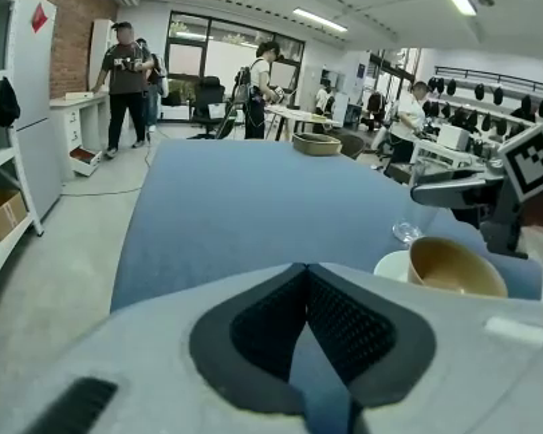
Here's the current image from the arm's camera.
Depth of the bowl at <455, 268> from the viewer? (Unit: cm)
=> 19.3 cm
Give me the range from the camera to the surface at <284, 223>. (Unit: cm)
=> 30.8 cm
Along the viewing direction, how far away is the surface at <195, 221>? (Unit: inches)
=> 11.1 in
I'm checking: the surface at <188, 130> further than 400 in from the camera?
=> nope
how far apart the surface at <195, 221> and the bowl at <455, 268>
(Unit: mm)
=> 341 mm
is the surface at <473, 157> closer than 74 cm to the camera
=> nope
